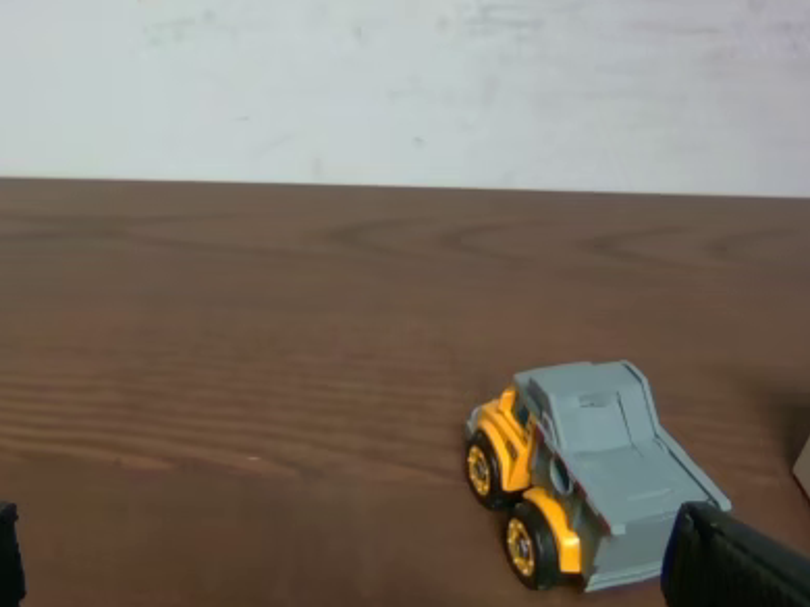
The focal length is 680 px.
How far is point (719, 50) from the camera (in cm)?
52.6
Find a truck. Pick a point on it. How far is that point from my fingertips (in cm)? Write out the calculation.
Where the fingertips would meet: at (326, 539), depth ≈ 9.5 cm
Truck: at (580, 464), depth ≈ 24.7 cm
Ahead = object depth − fingertip depth = 24.7 − 9.5 = 15.2 cm
Right of the fingertips ≈ 9.1 cm
Down from the fingertips ≈ 2.6 cm
Total distance = √(ahead² + right² + down²) = √(15.2² + 9.1² + 2.6²) = 17.9 cm
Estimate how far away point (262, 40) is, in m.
0.560
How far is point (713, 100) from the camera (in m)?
0.547
